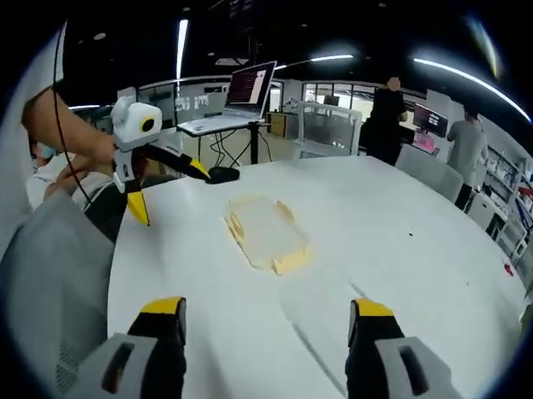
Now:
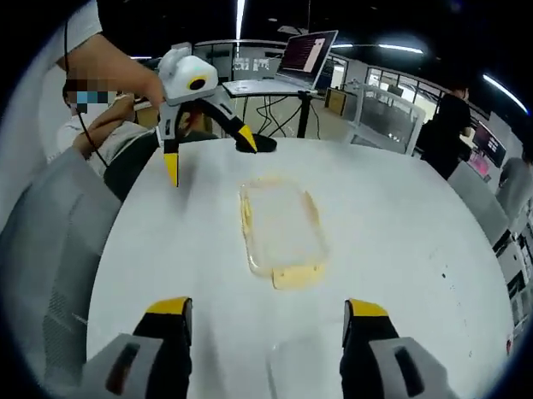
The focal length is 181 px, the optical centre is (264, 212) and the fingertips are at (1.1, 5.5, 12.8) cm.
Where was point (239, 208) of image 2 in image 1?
[226, 226]
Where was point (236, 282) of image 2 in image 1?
[244, 278]
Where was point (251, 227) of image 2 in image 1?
[244, 236]
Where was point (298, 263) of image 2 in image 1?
[289, 252]
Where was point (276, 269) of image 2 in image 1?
[276, 260]
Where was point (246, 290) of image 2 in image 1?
[255, 281]
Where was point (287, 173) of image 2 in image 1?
[257, 192]
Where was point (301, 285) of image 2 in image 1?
[296, 267]
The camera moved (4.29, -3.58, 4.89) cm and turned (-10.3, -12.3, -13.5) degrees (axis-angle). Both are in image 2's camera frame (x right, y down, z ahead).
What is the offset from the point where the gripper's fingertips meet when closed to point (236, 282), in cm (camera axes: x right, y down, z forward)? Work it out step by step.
Match in image 1: (244, 278)
Lens distortion: small
Without the rotation = (244, 278) rotated by (10.3, 12.3, 13.5) degrees = (272, 241)
Disparity in y = 241 - 282 = -41 px
Pixels from centre = 241 - 212 = 29 px
Depth = (focal length · move down - pixels from centre · move ahead) / disparity = (181 · (-3.58) - 29 · 4.89) / (-41) = (-647.98 - 141.81) / (-41) = -789.79 / (-41) = 19.3 cm
Right of the camera ≈ -3.2 cm
Down from the camera ≈ 8.0 cm
Offset = (right, down, depth) - fingertips = (-3.2, 8.0, 19.3) - (1.1, 5.5, 12.8) = (-4.3, 2.5, 6.5) cm
Would the fingertips close on that exact spot? no
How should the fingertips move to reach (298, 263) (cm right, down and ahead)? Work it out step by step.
Match in image 1: (289, 252)
Lens distortion: small
Without the rotation = (289, 252) rotated by (10.3, 12.3, 13.5) degrees = (322, 230)
Disparity in y = 230 - 263 = -33 px
Pixels from centre = 230 - 212 = 18 px
Depth = (focal length · move down - pixels from centre · move ahead) / disparity = (181 · (-3.58) - 18 · 4.89) / (-33) = (-647.98 - 88.02) / (-33) = -736 / (-33) = 22.3 cm
Right of the camera ≈ 4.4 cm
Down from the camera ≈ 6.7 cm
Offset = (right, down, depth) - fingertips = (4.4, 6.7, 22.3) - (1.1, 5.5, 12.8) = (3.3, 1.2, 9.5) cm
Would the fingertips close on that exact spot? no
